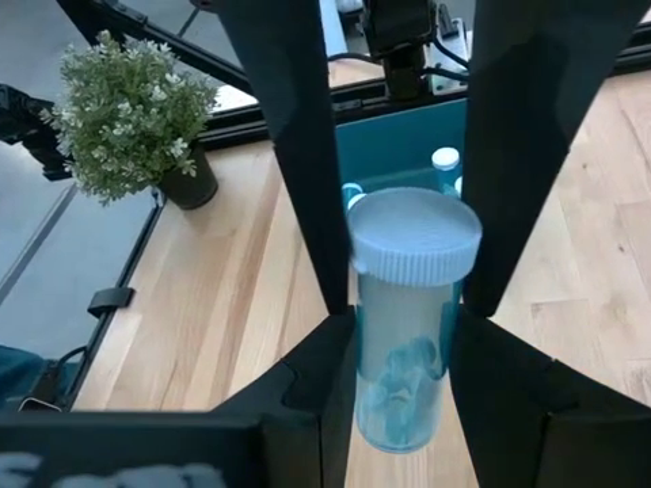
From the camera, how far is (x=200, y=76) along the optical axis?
55.0 centimetres

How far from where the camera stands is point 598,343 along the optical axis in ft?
1.097

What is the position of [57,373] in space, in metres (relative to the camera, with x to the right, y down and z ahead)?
(-0.282, 0.137, 0.479)

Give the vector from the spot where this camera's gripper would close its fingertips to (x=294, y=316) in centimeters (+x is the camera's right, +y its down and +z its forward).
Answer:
(-4.9, 5.5, 34.3)

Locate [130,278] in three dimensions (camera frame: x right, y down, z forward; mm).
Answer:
(-246, 44, 572)

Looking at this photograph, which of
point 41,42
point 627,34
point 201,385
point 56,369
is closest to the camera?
point 627,34

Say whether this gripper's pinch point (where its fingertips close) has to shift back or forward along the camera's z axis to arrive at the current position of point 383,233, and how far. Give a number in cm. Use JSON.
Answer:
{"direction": "back", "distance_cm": 2.7}

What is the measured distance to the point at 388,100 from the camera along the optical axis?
0.595 m

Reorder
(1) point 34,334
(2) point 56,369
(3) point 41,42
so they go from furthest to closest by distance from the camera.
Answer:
(3) point 41,42 → (1) point 34,334 → (2) point 56,369

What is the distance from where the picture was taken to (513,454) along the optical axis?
6.6cm

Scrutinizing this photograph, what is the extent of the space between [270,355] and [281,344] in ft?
0.047

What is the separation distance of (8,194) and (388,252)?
310.2 cm

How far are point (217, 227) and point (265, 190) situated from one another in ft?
0.258

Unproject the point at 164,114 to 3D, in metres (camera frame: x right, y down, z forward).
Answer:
(-0.174, -0.141, 0.490)

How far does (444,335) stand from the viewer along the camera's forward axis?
92 millimetres

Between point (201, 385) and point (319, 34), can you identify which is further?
point (201, 385)

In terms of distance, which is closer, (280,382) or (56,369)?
(280,382)

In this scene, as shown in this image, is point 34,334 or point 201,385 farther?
point 34,334

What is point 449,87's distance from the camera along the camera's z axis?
1.860 feet

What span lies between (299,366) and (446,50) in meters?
0.598

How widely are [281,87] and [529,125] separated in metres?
0.042

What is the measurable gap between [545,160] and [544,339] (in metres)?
0.326

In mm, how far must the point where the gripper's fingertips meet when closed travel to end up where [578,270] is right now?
341

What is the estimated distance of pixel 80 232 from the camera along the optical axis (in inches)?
86.13

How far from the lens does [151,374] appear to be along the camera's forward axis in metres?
0.466

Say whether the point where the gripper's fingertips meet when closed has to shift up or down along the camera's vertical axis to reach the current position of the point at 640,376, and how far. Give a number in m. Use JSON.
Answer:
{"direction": "down", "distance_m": 0.080}

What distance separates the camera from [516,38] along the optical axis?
0.227ft
